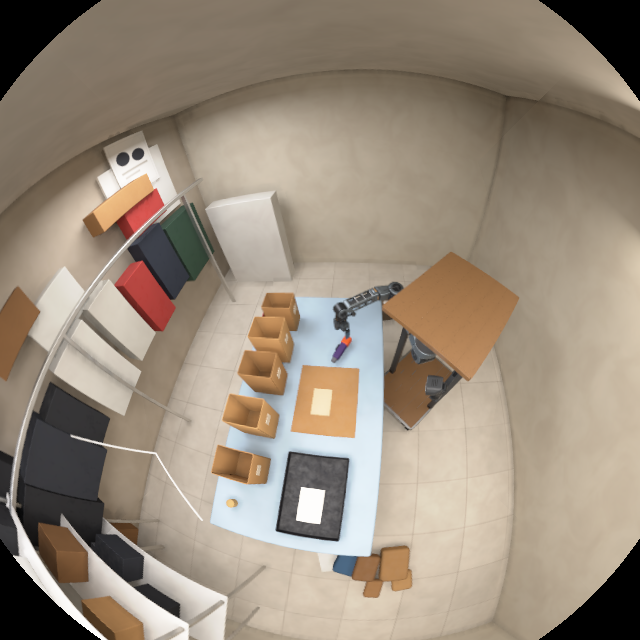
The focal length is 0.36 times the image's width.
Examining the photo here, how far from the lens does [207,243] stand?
249.2 cm

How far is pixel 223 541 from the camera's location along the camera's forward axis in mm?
1344

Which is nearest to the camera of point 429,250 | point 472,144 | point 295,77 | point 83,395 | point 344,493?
point 344,493

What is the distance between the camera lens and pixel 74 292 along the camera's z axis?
0.983 m

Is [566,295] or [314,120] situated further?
[314,120]

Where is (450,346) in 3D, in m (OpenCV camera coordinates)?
(0.615, 0.125, 0.978)

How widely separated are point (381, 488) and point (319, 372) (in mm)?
1231

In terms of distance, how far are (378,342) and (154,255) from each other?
2.071 metres

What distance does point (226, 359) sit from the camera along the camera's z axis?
2615 mm

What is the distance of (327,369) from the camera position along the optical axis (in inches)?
62.25

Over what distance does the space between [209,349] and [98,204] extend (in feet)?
7.006

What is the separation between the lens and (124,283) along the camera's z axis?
1.381 meters

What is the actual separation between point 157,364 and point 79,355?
4.123 feet

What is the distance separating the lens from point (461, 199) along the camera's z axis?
2291 millimetres

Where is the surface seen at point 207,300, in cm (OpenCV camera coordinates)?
(-165.5, -28.7, 315.7)

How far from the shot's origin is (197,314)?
2935 mm

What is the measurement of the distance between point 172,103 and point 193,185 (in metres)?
0.974

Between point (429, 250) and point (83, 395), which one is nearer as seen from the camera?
point (83, 395)

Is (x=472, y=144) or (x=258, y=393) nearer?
(x=258, y=393)

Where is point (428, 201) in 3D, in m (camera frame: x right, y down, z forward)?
(1.351, -1.476, 2.435)

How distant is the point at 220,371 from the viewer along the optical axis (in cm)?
252.0

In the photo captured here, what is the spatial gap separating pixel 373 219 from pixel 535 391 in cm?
271.2

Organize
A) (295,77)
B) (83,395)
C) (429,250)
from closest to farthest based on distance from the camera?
1. (83,395)
2. (295,77)
3. (429,250)
